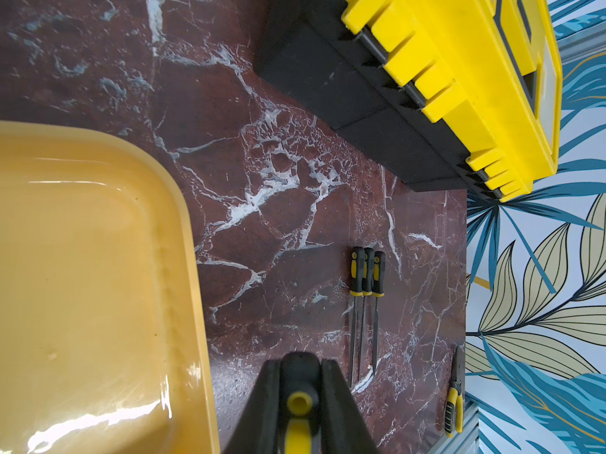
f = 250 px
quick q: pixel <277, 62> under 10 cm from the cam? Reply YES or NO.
NO
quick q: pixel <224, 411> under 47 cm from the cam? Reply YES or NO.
YES
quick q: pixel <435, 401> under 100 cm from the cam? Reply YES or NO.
YES
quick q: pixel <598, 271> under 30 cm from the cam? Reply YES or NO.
NO
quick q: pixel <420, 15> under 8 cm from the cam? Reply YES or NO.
NO
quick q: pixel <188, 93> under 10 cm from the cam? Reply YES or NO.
NO
